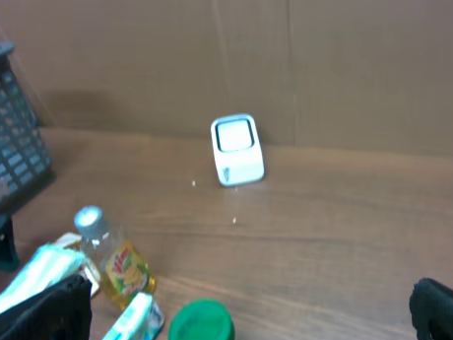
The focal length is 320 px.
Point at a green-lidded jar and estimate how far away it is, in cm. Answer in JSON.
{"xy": [201, 334], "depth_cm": 31.9}
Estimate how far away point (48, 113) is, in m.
0.945
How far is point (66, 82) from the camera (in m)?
0.838
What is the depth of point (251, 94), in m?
0.675
